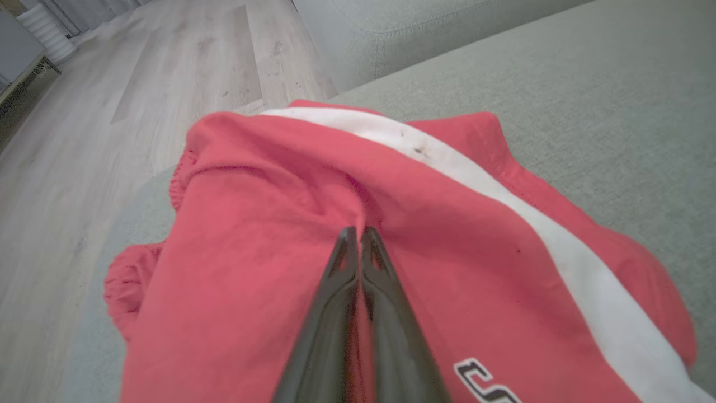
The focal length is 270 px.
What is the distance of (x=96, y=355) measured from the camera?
183 millimetres

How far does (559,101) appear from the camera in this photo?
0.667ft

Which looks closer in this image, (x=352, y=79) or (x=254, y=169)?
(x=254, y=169)

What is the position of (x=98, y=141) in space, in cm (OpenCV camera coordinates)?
(-109.9, -30.8, 111.1)

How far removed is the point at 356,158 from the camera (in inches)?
4.62

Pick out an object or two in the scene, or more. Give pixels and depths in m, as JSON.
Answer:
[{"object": "garment", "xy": [268, 184], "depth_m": 0.123}]

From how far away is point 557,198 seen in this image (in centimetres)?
14.9

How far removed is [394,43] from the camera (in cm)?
42.8

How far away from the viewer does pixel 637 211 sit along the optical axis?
147 mm

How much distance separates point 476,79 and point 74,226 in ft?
3.951

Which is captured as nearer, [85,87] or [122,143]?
[122,143]

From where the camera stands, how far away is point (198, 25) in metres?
1.630

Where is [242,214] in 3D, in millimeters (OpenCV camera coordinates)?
(-48, 0, 114)

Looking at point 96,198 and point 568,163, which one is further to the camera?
point 96,198

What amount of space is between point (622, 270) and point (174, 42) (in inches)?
84.42

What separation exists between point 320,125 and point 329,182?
0.032 m

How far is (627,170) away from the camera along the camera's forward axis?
16.1 cm

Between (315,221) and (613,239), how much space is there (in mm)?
139
